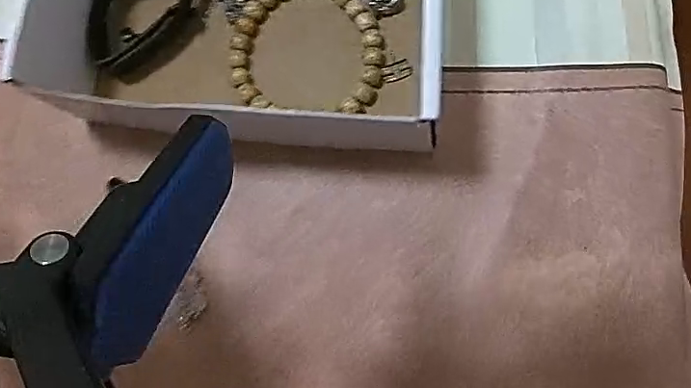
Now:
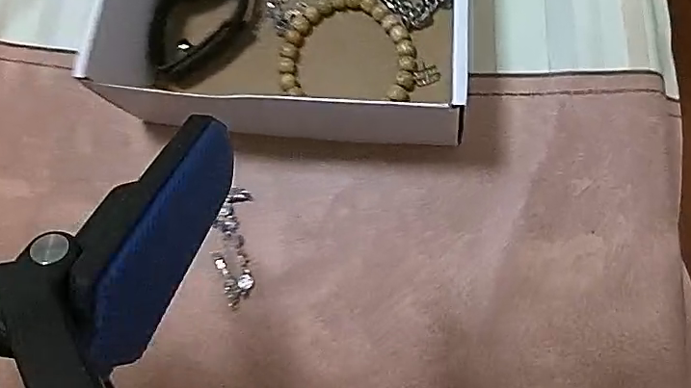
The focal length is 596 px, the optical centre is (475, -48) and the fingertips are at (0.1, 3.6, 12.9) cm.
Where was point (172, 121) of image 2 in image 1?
[119, 122]
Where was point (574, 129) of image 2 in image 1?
[566, 132]
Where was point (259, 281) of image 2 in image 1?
[212, 302]
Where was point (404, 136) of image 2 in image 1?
[372, 142]
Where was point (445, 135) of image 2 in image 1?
[418, 142]
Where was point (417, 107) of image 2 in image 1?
[384, 119]
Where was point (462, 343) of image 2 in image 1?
[439, 372]
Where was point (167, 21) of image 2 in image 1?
[109, 7]
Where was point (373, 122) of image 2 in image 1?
[337, 131]
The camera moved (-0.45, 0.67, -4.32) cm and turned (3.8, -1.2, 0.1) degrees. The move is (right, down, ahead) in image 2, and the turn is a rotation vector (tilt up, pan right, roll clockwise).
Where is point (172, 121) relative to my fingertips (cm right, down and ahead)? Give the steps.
Match in image 1: (119, 122)
Lens distortion: too large to triangulate
Depth ≈ 27.8 cm
Right of the camera ≈ -16.1 cm
Down from the camera ≈ 9.0 cm
Offset = (right, down, depth) − fingertips = (-16.1, 9.0, 27.8) − (0.1, 3.6, 12.9) = (-16.2, 5.4, 14.9) cm
Between the fingers? no
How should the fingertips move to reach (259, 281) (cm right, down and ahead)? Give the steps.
Match in image 1: (212, 302)
Lens distortion: too large to triangulate
Depth ≈ 24.7 cm
Right of the camera ≈ -10.6 cm
Down from the camera ≈ 16.2 cm
Offset = (right, down, depth) − fingertips = (-10.6, 16.2, 24.7) − (0.1, 3.6, 12.9) = (-10.7, 12.6, 11.8) cm
Between the fingers? no
